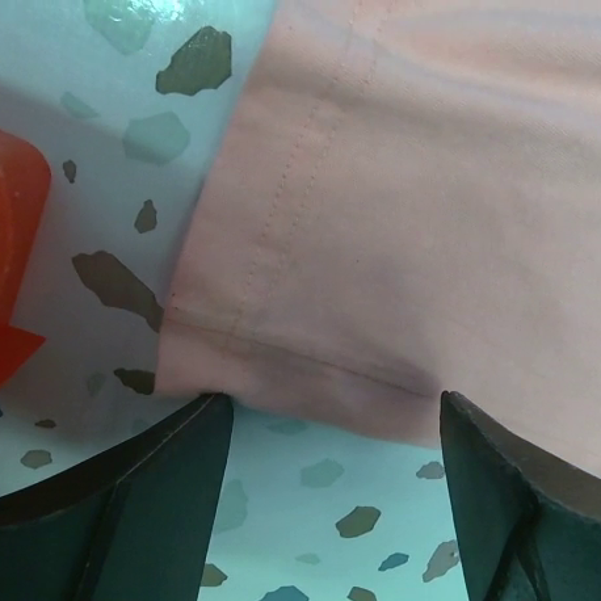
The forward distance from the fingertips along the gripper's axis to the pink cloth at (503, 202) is 4 cm.
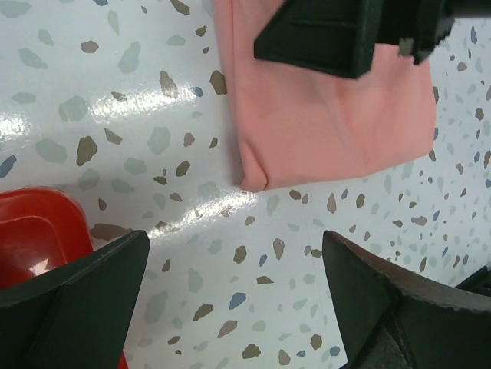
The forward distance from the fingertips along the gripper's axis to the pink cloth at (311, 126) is 12 cm.
